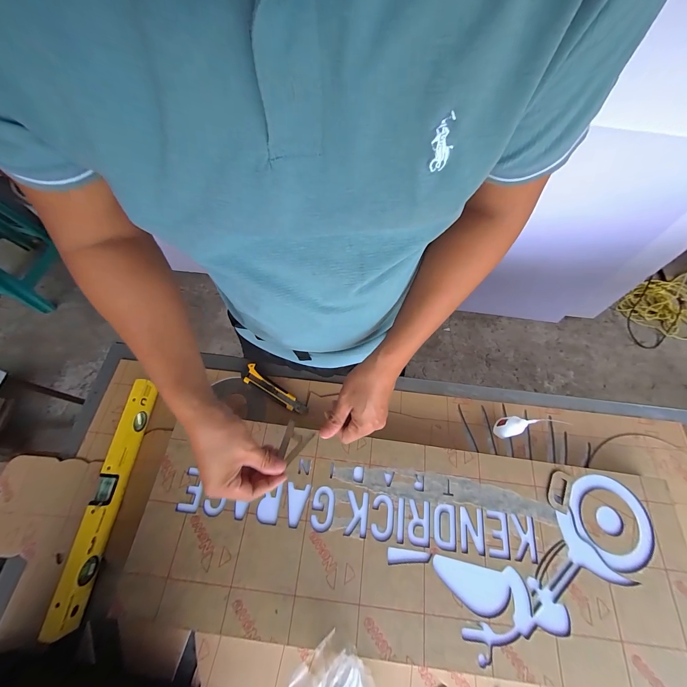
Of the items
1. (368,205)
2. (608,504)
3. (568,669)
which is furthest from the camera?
(608,504)

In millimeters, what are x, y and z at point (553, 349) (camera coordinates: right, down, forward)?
(1131, 32, 1567)

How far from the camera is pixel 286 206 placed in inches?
8.88

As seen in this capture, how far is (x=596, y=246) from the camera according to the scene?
1387 mm

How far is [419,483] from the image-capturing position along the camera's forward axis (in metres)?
0.52

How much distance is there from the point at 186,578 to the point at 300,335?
0.42 metres

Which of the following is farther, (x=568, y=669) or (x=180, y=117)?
(x=568, y=669)

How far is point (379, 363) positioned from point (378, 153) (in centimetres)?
23.8

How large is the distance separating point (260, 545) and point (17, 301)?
1.95 metres

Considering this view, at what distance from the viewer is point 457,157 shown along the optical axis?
19.4cm

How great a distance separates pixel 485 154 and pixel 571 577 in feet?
2.09

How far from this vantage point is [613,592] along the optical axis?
470 mm

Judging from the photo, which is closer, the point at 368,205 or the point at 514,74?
the point at 514,74

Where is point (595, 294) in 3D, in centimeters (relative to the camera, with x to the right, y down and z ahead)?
(121.2, -23.5, 139.9)

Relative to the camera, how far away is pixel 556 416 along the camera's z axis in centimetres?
61.7

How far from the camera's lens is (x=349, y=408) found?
38.8cm

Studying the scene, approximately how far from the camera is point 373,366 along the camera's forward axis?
1.246 ft

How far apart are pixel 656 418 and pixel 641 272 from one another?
973 mm

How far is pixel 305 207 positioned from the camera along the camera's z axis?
9.01 inches

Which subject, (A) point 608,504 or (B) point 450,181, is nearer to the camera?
(B) point 450,181

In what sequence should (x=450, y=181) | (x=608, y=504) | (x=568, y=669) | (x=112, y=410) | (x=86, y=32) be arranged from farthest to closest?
(x=112, y=410)
(x=608, y=504)
(x=568, y=669)
(x=450, y=181)
(x=86, y=32)

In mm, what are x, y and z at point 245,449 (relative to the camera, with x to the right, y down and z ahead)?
(-115, 125, 342)

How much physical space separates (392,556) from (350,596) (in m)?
0.09
